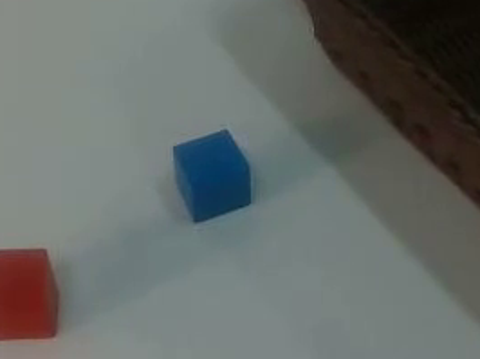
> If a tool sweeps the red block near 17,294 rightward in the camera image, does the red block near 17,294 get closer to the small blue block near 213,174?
Yes
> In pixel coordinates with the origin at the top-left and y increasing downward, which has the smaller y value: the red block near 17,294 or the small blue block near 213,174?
The small blue block
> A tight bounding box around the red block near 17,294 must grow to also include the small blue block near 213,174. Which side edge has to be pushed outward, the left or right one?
Right
